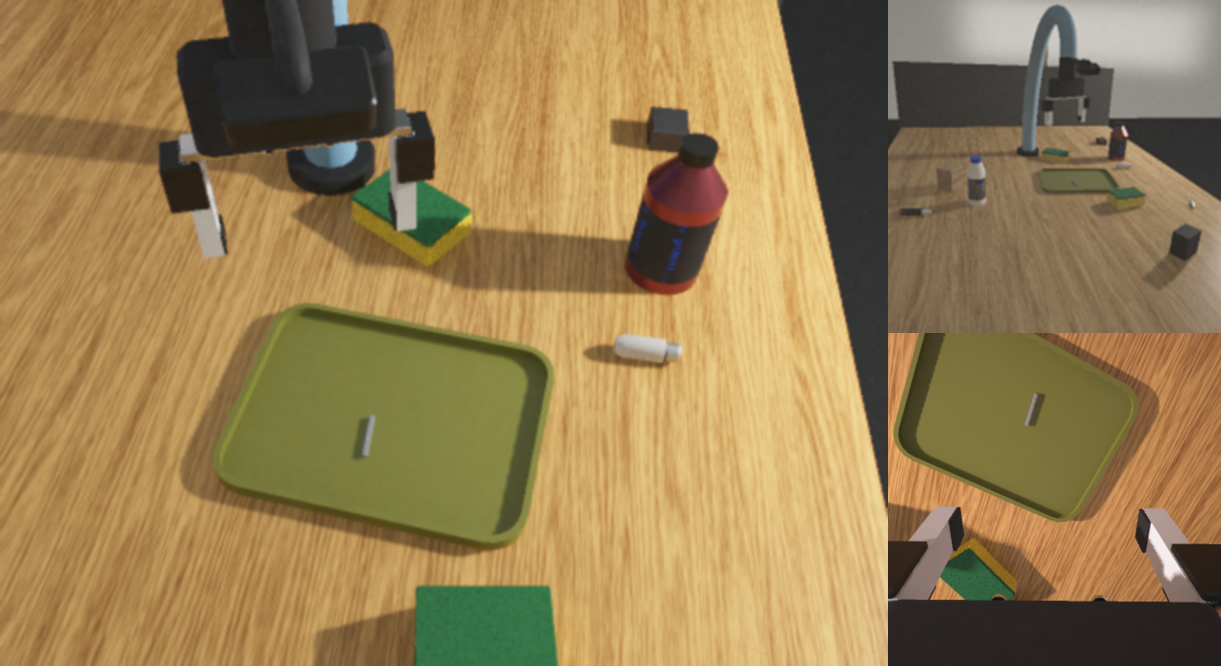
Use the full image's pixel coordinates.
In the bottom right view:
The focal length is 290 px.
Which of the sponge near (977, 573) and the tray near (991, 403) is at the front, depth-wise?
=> the tray
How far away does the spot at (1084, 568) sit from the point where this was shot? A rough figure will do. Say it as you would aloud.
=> forty-three centimetres
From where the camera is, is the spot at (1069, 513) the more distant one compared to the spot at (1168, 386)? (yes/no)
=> yes
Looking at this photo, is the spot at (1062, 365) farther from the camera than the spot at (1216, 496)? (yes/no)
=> no
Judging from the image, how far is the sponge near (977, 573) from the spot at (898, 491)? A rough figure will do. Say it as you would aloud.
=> fifteen centimetres
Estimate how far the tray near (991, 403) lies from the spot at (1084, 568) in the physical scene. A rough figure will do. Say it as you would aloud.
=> twenty-six centimetres
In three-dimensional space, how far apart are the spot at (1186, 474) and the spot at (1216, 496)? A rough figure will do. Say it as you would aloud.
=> five centimetres
